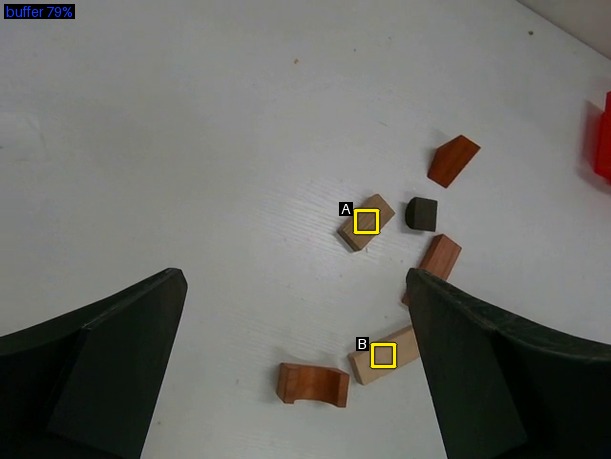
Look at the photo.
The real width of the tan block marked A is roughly 0.032 m.
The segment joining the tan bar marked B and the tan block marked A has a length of 0.135 m.
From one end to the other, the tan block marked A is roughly 0.062 m.
